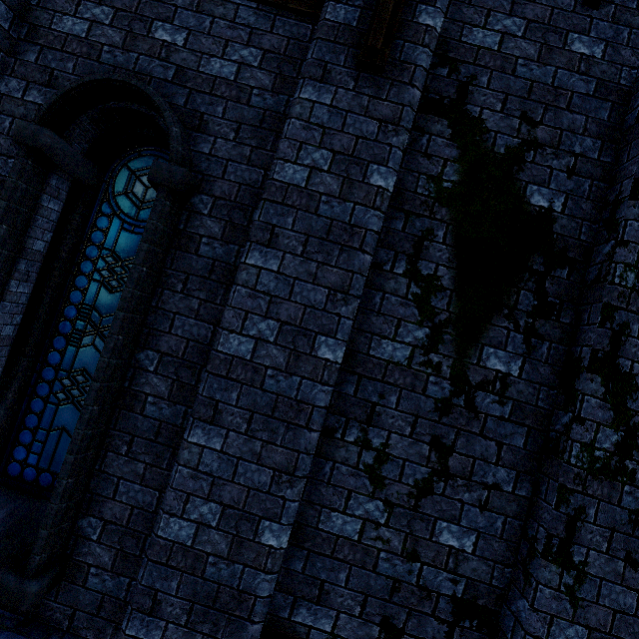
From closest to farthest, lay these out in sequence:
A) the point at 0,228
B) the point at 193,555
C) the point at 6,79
the point at 193,555, the point at 0,228, the point at 6,79

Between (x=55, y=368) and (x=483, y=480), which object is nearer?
(x=483, y=480)

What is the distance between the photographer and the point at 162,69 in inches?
120

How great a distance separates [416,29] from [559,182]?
1847 mm

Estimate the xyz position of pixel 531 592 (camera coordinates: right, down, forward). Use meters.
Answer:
(1.62, 2.09, 2.45)

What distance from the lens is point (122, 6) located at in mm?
3100

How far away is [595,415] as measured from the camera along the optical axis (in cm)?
250

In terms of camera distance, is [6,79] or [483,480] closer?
[483,480]

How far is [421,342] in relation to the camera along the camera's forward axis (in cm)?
284

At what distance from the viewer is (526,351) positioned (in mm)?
2822

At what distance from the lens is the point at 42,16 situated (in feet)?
10.2

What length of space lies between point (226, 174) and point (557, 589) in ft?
14.2

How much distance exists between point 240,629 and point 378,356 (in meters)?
2.34

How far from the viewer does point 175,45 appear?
3.06 metres

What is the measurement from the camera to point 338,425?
2.80 meters

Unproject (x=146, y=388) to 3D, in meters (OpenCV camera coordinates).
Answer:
(-1.54, 0.62, 2.84)

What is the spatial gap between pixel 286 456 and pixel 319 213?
6.48ft

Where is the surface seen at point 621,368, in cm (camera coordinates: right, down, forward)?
(238, 39, 252)

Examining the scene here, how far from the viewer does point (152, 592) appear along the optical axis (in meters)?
2.44

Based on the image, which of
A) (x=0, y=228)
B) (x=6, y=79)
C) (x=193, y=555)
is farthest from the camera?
(x=6, y=79)

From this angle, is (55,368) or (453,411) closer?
(453,411)

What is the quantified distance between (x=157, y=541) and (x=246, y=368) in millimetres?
1481

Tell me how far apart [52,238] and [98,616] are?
343cm
